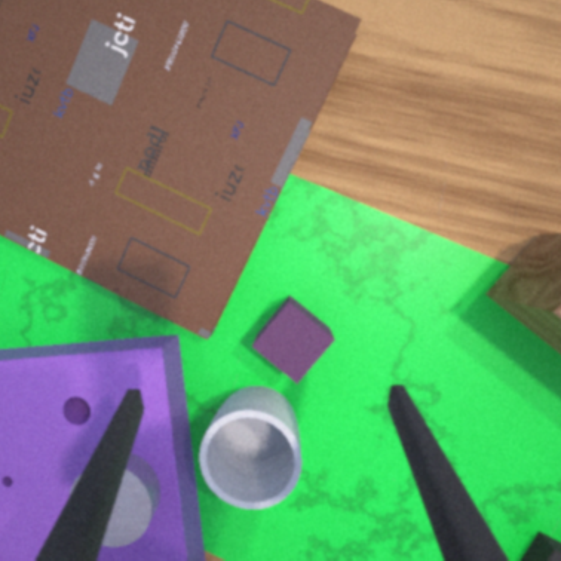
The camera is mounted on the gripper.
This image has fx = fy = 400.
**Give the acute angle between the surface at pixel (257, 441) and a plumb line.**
about 90°

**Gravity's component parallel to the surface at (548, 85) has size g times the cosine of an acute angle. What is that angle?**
about 90°

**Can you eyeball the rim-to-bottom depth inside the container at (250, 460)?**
about 0.03m

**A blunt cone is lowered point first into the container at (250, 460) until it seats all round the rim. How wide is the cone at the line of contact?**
about 0.04m

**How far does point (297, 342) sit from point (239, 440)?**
about 0.07m

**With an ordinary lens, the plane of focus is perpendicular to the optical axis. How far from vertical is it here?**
about 84°

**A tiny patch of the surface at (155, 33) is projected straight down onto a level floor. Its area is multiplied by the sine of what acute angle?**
about 90°

